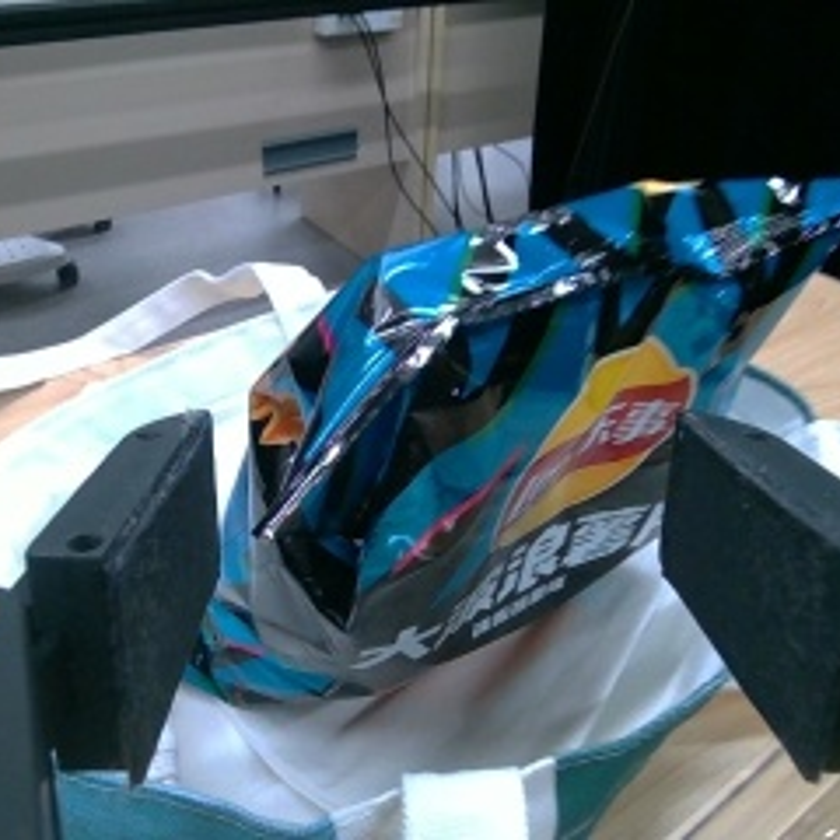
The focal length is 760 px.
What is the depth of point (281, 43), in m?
1.321
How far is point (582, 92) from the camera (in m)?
1.357
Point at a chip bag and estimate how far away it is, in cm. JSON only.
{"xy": [488, 379], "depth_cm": 14.2}
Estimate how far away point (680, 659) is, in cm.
20.1
